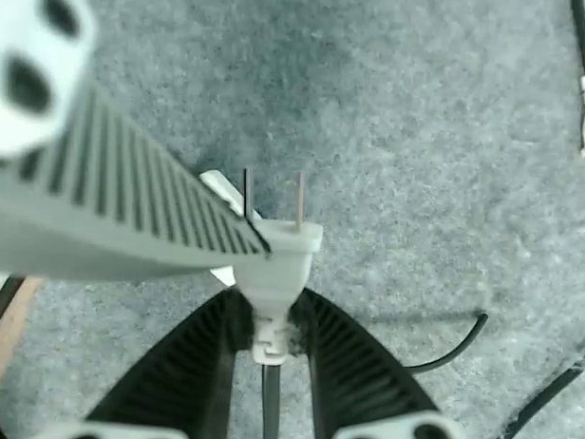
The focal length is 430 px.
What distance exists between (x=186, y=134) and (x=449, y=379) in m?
0.174

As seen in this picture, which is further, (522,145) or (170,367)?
(522,145)

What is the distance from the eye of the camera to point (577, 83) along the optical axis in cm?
20.8

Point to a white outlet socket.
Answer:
[215,184]

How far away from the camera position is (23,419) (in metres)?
0.198

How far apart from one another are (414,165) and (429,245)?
4.0 centimetres

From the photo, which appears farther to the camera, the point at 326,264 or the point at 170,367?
the point at 326,264

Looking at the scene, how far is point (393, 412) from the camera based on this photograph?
8.1 centimetres

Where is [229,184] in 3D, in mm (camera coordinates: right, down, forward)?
(-28, -15, 191)

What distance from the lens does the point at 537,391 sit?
216 millimetres

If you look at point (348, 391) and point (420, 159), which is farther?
point (420, 159)

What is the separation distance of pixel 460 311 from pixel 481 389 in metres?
0.042

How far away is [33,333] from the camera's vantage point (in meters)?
0.196

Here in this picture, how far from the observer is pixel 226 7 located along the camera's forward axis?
0.631ft

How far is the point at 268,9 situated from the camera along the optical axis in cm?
19.4

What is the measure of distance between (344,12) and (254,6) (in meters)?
0.041

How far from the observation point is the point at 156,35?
0.191m

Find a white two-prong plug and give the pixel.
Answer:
[274,260]

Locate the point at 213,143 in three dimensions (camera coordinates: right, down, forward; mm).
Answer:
(-36, -35, 197)
